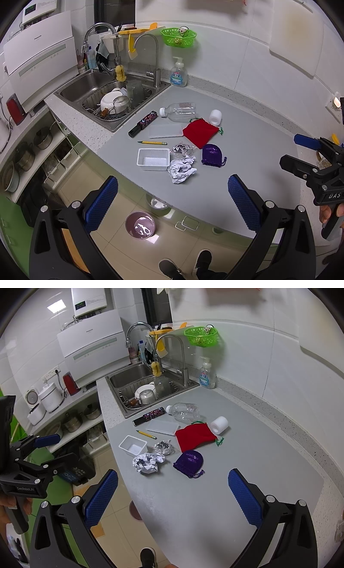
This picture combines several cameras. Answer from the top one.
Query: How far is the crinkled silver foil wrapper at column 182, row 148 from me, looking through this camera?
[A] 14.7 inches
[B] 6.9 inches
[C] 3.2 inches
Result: A
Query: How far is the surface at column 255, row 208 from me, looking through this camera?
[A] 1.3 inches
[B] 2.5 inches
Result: B
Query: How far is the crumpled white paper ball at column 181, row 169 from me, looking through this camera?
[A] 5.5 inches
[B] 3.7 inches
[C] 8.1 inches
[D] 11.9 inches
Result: D
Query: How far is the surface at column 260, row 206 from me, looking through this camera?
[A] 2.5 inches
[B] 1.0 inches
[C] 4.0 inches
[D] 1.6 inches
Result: A
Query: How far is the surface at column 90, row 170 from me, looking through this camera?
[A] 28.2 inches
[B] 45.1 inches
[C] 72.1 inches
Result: B
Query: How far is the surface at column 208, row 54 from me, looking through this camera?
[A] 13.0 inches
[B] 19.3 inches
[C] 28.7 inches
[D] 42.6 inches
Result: B
